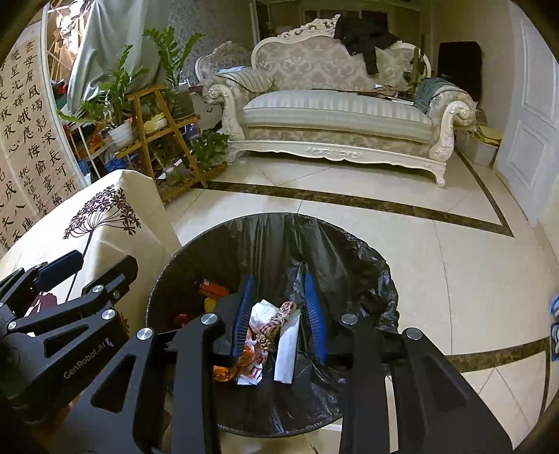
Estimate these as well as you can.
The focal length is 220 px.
Range to the crumpled white paper at (263,313) (centimetres)? About 23.9 cm
distance from the white packet at (288,346) to the crumpled white paper at (263,313) (centimetres)? About 5.2 cm
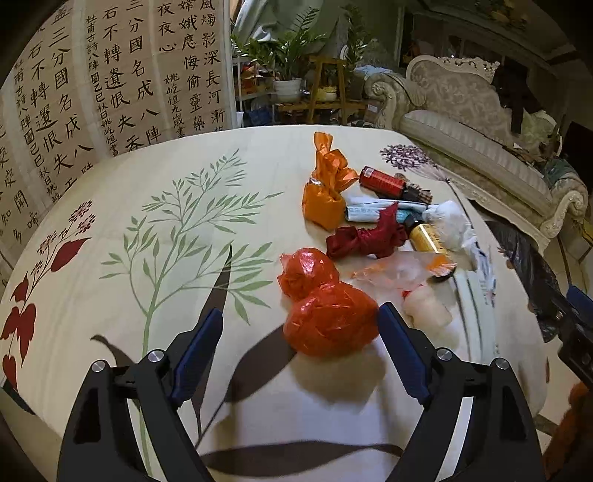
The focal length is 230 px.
Range to the dark red wrapper at (367,237) (centimetres)? About 16.7 cm
distance from the crumpled red plastic bag at (326,312) to the dark red wrapper at (367,237) (centimetres)? About 7.5 cm
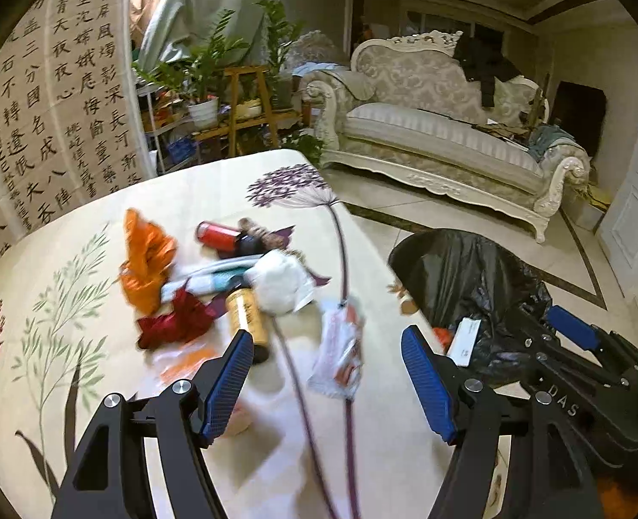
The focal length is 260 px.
Range to the white paper wad at (279,281) (centimetres)? About 17.9 cm
distance from pixel (303,478) to the red can at (217,235) (centimetres)? About 21.1 cm
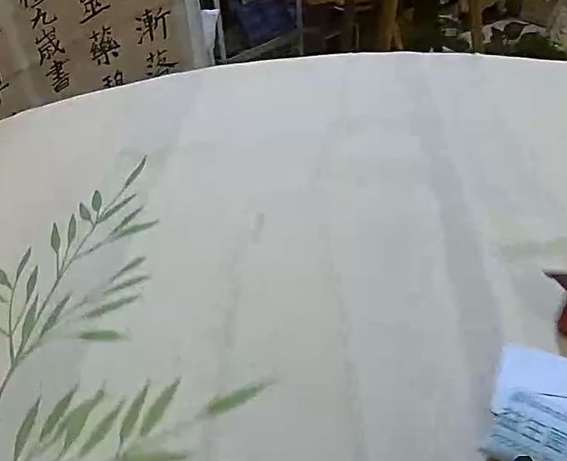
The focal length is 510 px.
Range to pixel (494,66) (centimetres)? About 29.2 cm
distance from pixel (168,135) to pixel (476,213) (centimetres)? About 16.1 cm
